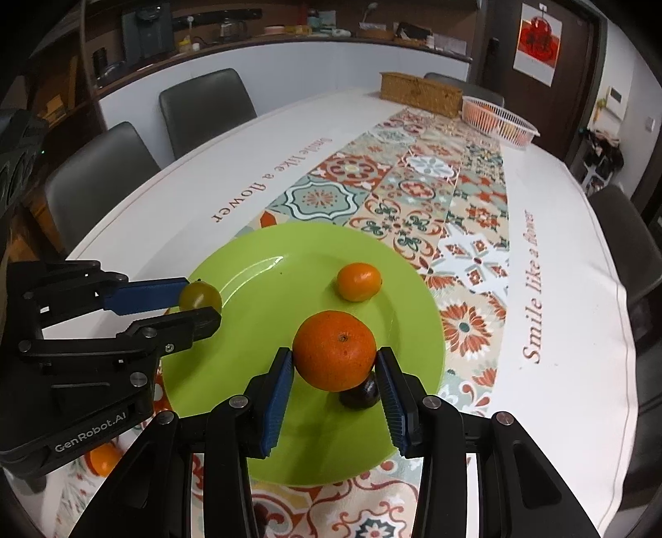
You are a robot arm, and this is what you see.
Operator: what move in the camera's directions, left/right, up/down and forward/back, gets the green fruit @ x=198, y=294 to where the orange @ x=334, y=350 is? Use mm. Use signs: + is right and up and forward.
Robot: (+81, -23, -26)
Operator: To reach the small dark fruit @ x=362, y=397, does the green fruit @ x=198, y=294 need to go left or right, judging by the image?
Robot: right
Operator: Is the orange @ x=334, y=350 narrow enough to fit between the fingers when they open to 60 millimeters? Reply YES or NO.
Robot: YES
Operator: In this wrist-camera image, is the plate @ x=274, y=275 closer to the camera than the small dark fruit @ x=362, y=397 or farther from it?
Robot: farther
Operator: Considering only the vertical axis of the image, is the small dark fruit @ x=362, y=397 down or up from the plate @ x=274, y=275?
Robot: down
